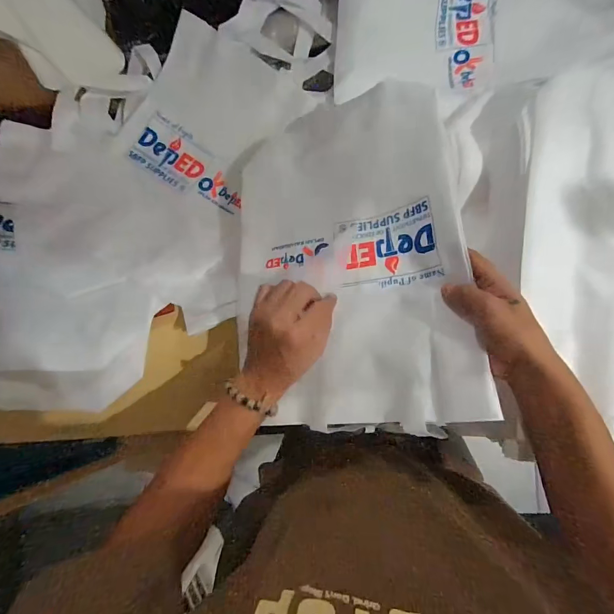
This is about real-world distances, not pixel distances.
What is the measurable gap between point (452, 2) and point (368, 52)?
163mm

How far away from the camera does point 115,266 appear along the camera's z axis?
1.683 feet

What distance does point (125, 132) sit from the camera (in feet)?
1.976

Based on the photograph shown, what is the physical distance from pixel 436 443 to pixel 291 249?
0.938 feet

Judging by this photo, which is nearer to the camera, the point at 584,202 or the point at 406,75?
the point at 584,202

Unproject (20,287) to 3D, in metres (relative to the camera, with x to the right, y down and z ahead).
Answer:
(-0.383, -0.026, 0.472)

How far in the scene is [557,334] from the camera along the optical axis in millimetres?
375

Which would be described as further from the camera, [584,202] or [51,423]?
[51,423]

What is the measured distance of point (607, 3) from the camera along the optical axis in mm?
542

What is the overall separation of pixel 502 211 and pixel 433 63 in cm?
32.1

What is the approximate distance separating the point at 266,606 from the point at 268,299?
25.3 centimetres

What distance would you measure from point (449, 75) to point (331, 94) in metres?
0.188

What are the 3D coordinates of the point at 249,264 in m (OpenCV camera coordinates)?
(-0.078, -0.059, 0.481)

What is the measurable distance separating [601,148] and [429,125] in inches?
7.27

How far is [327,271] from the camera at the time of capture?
1.494ft

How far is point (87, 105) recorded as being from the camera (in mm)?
571

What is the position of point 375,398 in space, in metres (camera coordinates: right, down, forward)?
(0.078, 0.103, 0.403)

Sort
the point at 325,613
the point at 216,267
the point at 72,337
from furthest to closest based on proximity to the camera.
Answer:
1. the point at 216,267
2. the point at 72,337
3. the point at 325,613

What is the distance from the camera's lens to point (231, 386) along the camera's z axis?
0.390m

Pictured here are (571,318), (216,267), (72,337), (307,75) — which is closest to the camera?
(571,318)

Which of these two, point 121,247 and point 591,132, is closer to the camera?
point 591,132

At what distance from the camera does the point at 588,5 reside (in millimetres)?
548

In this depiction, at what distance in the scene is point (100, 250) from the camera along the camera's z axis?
52.4 centimetres
